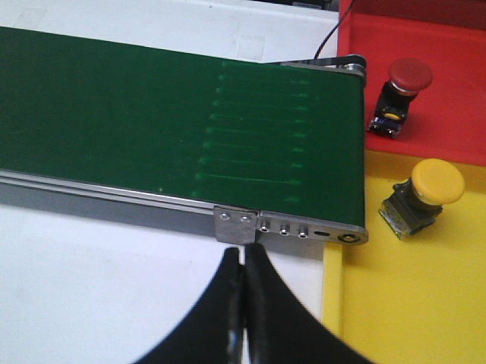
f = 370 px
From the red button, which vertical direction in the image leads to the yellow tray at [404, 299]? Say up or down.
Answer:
down
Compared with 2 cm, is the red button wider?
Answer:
yes
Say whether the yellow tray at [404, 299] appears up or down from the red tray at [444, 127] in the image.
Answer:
down
